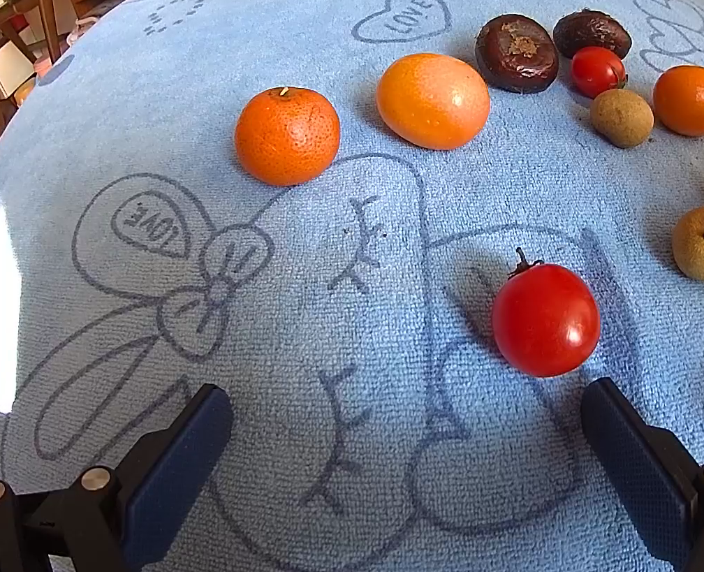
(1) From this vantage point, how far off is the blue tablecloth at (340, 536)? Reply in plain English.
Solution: From the viewpoint of this photo, the blue tablecloth at (340, 536) is 9.2 centimetres away.
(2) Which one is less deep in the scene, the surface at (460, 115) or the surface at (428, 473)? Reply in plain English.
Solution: Comparing the surface at (460, 115) and the surface at (428, 473), the smaller distance from the camera belongs to the surface at (428, 473).
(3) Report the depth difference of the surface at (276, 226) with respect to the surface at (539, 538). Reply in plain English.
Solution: Compared with the surface at (539, 538), the surface at (276, 226) is farther from the lens by 6.5 centimetres.
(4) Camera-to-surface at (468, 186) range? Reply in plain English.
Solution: Seen from the camera, the surface at (468, 186) lies at a depth of 14.7 centimetres.
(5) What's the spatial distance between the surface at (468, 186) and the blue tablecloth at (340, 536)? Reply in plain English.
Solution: The estimated distance from the blue tablecloth at (340, 536) to the surface at (468, 186) is 12.0 centimetres.
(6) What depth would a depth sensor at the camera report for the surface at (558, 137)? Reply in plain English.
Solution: The depth at the surface at (558, 137) is 15.5 centimetres.
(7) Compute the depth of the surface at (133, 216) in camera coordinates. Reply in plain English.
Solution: Along the camera's viewing axis, the surface at (133, 216) is 16.1 centimetres out.
